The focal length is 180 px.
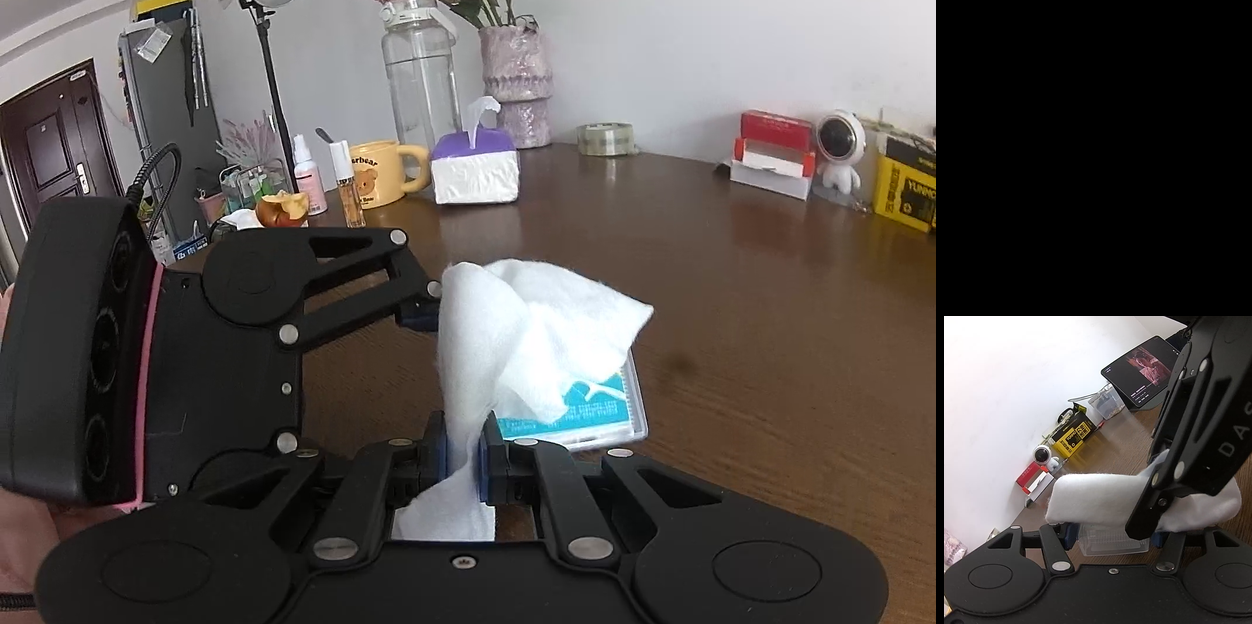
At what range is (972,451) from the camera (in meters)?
0.595

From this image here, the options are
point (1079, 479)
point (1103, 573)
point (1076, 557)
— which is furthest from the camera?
point (1076, 557)

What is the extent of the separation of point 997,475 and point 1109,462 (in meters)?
0.532

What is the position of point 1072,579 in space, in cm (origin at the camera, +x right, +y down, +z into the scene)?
(-1.0, 3.8, 5.2)

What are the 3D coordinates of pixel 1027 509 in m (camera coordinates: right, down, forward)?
(-0.268, 0.146, 0.614)

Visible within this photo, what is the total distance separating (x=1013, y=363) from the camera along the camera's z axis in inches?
25.95

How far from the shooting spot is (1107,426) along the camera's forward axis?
0.649 m

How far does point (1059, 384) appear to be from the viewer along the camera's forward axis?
0.784m

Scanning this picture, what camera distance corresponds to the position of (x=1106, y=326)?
909 millimetres

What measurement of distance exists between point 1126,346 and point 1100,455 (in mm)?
1001

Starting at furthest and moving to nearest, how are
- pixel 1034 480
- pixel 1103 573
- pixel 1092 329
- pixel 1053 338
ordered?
1. pixel 1092 329
2. pixel 1053 338
3. pixel 1034 480
4. pixel 1103 573

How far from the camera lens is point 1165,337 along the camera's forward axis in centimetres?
106.6

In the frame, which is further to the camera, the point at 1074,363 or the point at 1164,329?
the point at 1164,329

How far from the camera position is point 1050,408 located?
30.11 inches

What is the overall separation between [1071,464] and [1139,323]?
4.478 feet

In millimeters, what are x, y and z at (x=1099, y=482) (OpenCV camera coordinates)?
(1, 8, 103)

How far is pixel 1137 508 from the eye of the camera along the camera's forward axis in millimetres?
92

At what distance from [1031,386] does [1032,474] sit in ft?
1.380

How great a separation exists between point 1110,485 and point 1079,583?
61 millimetres

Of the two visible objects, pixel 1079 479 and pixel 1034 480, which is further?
pixel 1034 480

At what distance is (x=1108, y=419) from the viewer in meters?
0.765

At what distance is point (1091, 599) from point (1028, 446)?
2.471ft

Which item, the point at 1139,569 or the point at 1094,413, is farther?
the point at 1094,413
